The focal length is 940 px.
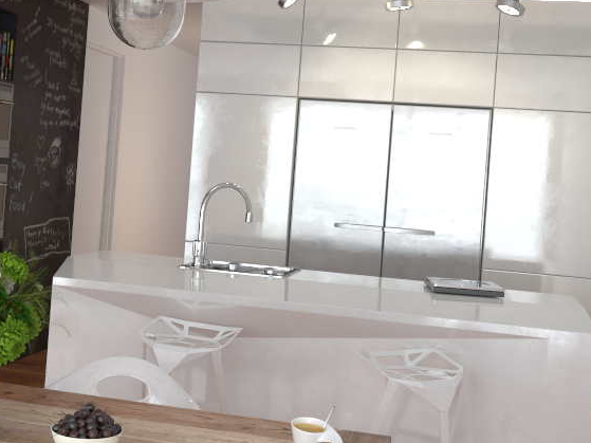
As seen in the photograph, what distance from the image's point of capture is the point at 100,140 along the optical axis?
748cm

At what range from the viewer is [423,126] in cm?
545

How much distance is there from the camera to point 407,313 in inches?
141

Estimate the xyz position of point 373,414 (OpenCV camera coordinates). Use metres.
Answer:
(0.30, 0.74, 3.66)

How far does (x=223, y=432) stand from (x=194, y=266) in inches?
79.3

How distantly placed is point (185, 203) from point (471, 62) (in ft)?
15.7

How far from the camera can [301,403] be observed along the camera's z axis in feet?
12.3

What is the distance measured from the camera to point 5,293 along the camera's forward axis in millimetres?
2008

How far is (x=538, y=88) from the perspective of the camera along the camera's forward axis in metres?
5.31

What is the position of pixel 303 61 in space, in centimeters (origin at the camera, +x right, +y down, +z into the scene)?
(5, -95, 554)

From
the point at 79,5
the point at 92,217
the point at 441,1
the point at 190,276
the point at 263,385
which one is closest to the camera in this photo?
the point at 263,385

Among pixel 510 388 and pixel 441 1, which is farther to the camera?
pixel 441 1

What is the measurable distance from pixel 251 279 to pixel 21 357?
2794 mm

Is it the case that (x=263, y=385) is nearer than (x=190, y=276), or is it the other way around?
(x=263, y=385)

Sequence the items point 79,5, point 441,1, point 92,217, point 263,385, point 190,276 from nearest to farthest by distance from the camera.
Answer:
point 263,385
point 190,276
point 441,1
point 79,5
point 92,217

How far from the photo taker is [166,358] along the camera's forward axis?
11.3ft

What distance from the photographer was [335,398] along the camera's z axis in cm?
370

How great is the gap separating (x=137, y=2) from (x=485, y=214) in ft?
12.5

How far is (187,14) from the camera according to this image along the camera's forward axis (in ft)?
22.8

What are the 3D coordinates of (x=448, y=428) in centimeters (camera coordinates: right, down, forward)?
(51, 69, 321)

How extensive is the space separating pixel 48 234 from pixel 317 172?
6.87 feet

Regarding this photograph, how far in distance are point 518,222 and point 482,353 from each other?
195 cm
